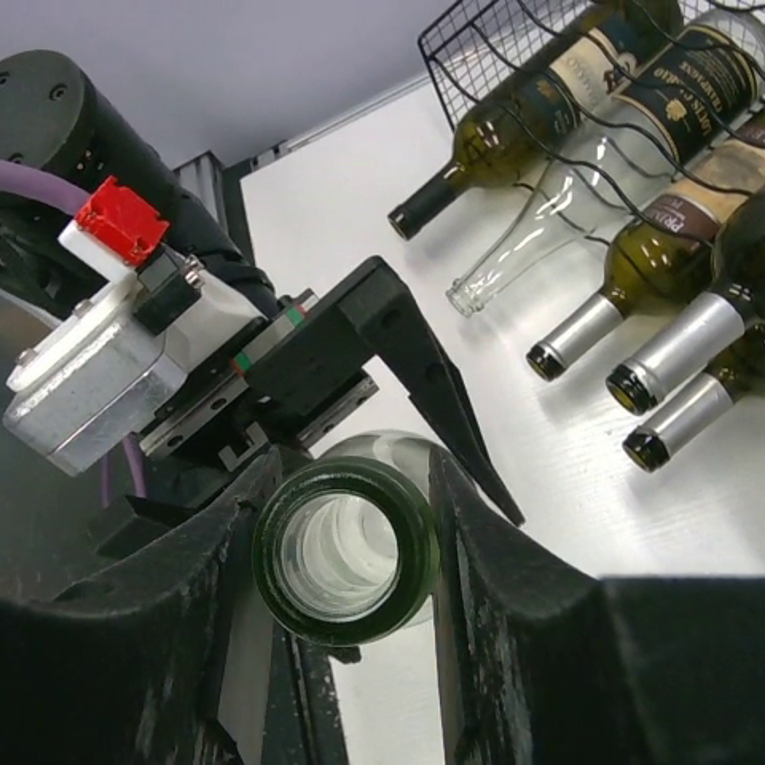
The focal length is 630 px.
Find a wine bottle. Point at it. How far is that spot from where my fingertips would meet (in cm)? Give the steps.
Where the fingertips would meet: at (356, 468), depth ~ 14.9 cm
Wine bottle: at (571, 70), depth ~ 50.5 cm
Forward = object depth - fingertip depth = 50.5 - 14.9 = 35.6 cm
Right of the fingertips ~ 16.0 cm
Down from the fingertips ~ -27.6 cm
Total distance = sqrt(forward**2 + right**2 + down**2) = sqrt(35.6**2 + 16.0**2 + (-27.6)**2) = 47.8 cm
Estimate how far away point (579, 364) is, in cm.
49.8
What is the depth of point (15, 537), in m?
0.654
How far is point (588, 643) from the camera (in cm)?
4.1
